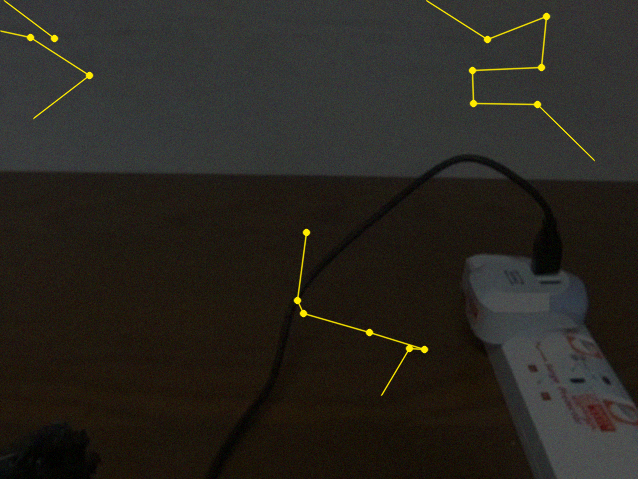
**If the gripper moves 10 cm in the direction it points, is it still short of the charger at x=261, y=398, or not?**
yes

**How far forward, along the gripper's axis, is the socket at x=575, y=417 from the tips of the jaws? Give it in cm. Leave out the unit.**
16.3

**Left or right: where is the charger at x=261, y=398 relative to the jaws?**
left

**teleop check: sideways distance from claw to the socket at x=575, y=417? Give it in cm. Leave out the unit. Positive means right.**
11.0

